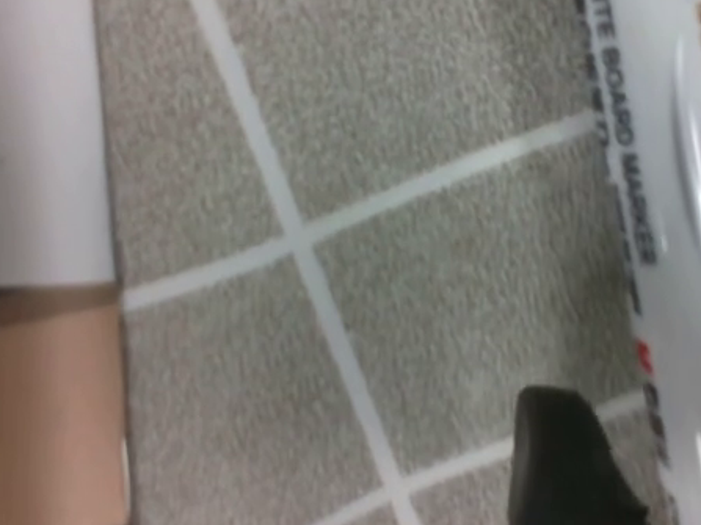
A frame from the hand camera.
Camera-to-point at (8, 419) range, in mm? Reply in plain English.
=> 122 mm.
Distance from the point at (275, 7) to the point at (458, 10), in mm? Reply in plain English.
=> Roughly 22 mm in a straight line.
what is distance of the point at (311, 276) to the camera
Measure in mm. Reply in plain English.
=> Roughly 122 mm from the viewpoint.
